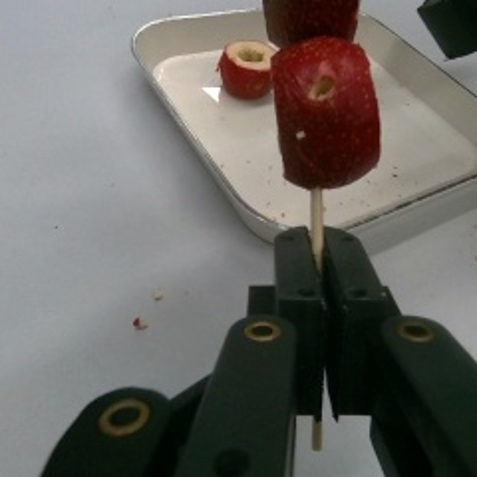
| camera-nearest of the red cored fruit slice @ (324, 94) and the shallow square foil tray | red cored fruit slice |
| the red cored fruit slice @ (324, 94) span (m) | 0.028 |
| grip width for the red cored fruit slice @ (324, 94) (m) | 0.019 |
